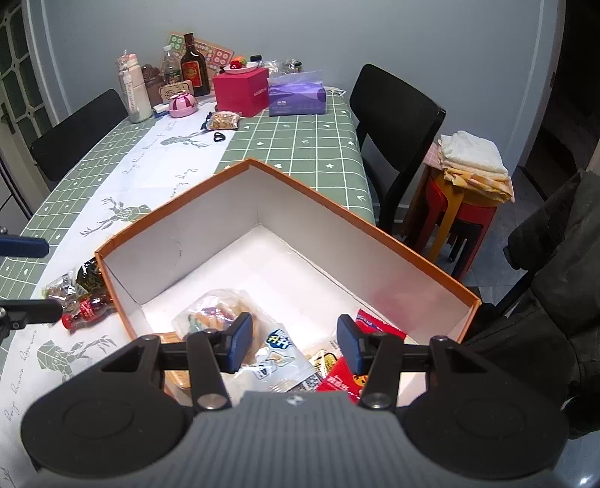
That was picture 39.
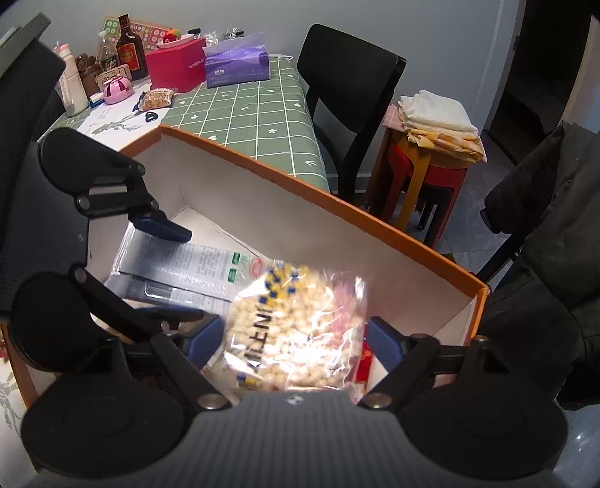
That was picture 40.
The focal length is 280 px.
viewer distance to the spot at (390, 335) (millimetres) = 105
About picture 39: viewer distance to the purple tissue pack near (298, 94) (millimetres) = 630
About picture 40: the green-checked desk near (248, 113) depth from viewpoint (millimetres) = 458
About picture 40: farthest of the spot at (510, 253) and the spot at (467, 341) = spot at (510, 253)
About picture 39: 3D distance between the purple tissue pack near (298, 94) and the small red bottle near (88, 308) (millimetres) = 647
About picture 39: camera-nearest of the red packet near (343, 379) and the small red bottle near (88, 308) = red packet
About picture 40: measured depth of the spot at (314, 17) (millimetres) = 646
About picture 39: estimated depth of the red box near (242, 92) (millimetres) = 629
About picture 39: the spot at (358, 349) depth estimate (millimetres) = 100
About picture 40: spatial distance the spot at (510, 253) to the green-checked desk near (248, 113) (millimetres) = 616
